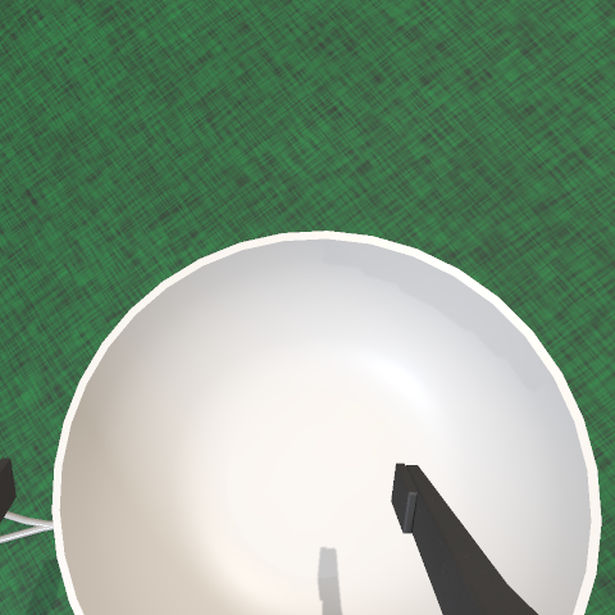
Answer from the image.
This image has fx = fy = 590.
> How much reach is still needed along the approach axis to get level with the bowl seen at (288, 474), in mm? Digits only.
76
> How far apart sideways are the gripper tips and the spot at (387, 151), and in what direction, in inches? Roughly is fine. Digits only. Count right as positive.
3
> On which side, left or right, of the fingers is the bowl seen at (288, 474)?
right
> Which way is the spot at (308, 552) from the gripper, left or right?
right
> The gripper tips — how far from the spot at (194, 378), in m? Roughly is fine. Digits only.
0.09
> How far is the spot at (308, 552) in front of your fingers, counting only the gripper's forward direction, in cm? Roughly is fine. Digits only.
6
